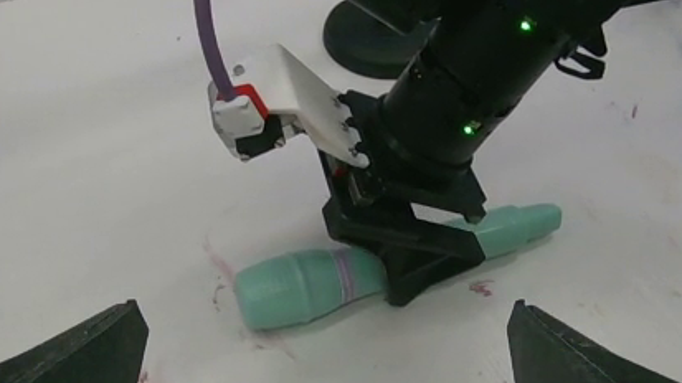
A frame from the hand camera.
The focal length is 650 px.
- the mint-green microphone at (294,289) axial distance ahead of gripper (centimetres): 14.6
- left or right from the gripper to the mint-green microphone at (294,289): left
